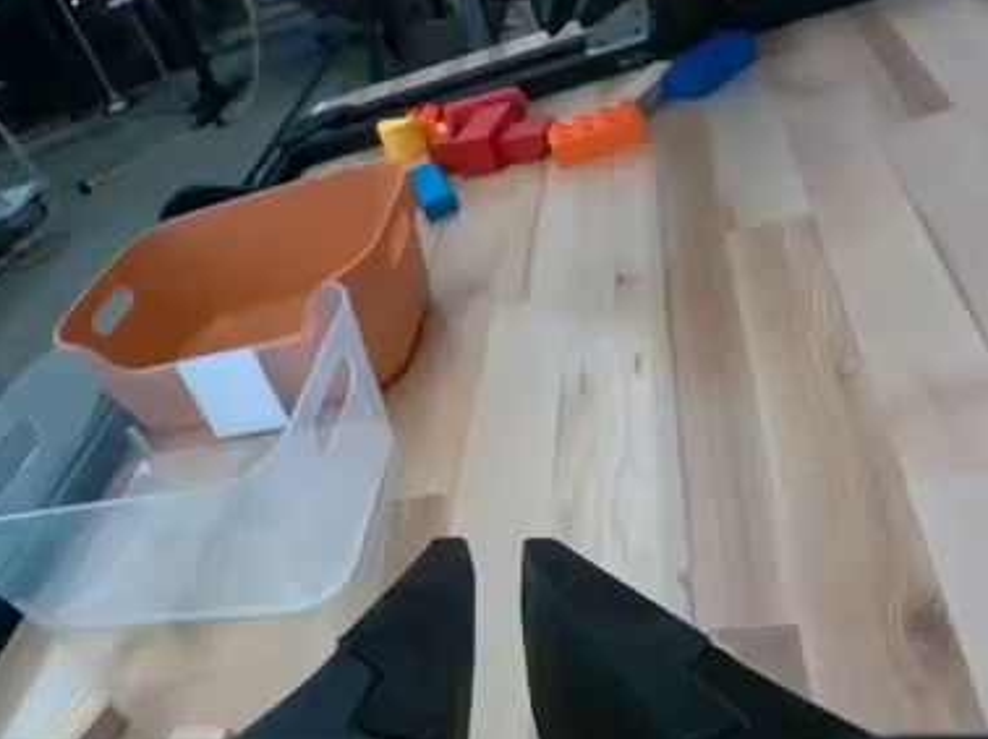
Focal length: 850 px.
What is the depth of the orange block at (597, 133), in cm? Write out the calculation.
Physical size ≈ 6.3 cm
Edge pixels: (552, 147), (642, 120)
Apparent size = √((642 - 552)² + (147 - 120)²) = 94 px
Depth = focal length · physical size / apparent size = 850 · 6.3 / 94 = 57.0 cm
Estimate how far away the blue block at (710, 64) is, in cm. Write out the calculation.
Physical size ≈ 7.9 cm
Edge pixels: (663, 96), (752, 37)
Apparent size = √((752 - 663)² + (96 - 37)²) = 107 px
Depth = focal length · physical size / apparent size = 850 · 7.9 / 107 = 62.8 cm
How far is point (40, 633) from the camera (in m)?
0.414
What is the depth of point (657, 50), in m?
0.677
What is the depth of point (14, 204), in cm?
428.1
